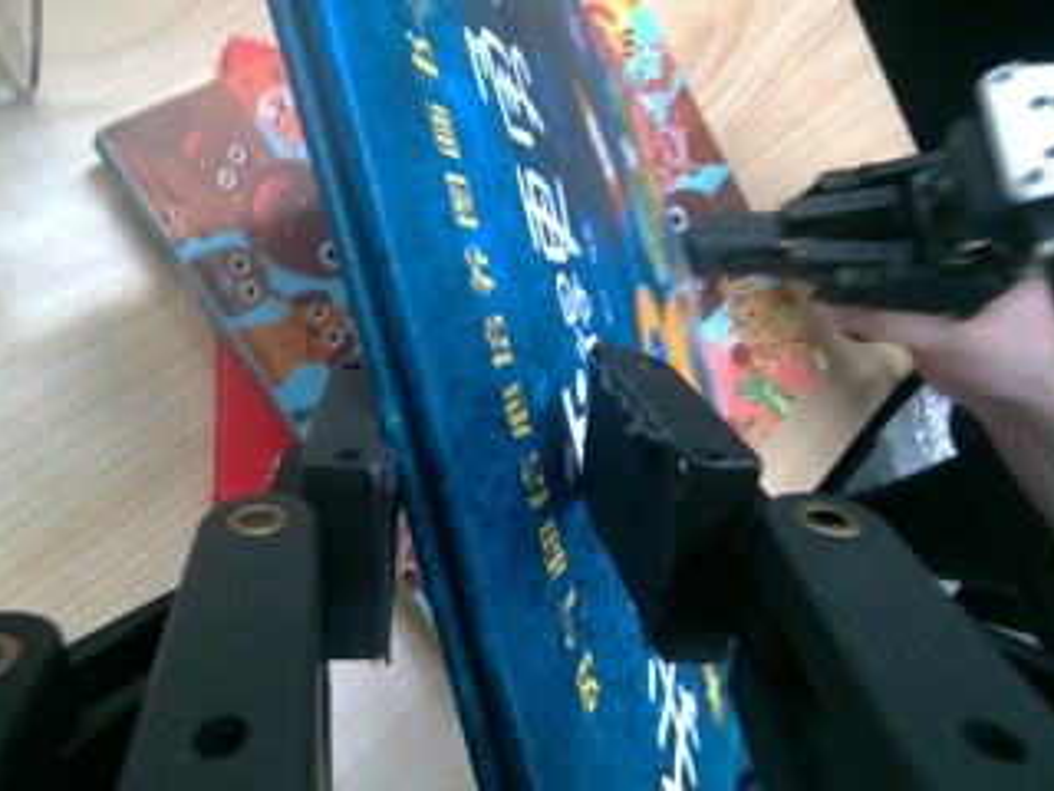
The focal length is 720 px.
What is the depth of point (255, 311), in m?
0.240
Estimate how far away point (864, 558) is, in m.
0.066
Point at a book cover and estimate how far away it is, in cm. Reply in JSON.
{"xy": [205, 156], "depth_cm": 23.8}
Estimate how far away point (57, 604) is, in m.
0.222
